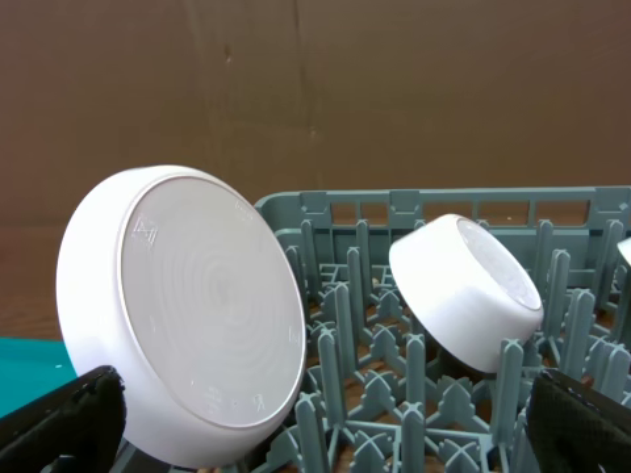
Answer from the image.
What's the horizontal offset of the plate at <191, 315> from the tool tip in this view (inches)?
It comes to 2.8 in to the left.

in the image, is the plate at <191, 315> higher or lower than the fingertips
The plate at <191, 315> is higher in the image.

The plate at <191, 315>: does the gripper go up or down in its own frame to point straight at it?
The gripper should go down.

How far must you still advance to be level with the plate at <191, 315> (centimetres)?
Close to 11.6 cm.

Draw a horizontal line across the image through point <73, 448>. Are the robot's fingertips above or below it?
The robot's fingertips appear above point <73, 448> in the image.

